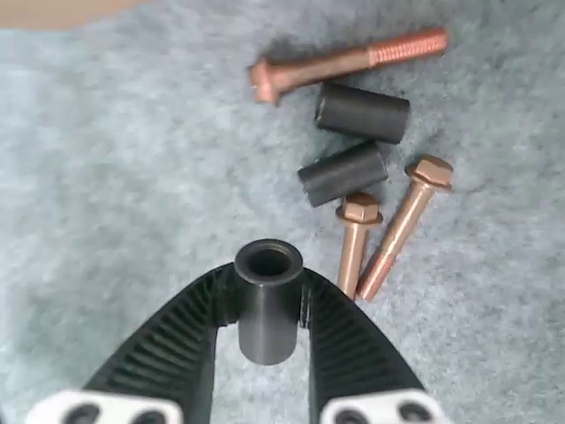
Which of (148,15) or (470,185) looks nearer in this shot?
(148,15)

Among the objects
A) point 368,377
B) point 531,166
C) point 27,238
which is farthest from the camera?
point 27,238

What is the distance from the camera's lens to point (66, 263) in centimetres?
20.0

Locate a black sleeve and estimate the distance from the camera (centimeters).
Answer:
(267, 305), 10.9 centimeters

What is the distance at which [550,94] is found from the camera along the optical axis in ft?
0.53

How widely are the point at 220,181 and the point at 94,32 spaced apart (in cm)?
7.6

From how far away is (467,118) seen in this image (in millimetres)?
166

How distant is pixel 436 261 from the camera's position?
0.19m

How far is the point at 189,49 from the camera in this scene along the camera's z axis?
15.8cm

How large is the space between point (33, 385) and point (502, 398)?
272 millimetres

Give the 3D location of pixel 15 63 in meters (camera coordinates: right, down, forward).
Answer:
(-0.112, -0.061, 0.162)

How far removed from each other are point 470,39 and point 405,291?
0.12 metres

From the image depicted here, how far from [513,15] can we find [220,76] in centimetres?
11.4

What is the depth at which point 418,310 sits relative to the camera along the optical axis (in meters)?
0.20

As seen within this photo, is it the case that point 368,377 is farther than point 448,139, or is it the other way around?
point 448,139

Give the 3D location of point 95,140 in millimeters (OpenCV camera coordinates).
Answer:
(-85, -31, 174)

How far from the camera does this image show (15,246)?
0.646 ft

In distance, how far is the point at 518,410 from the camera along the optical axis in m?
0.23
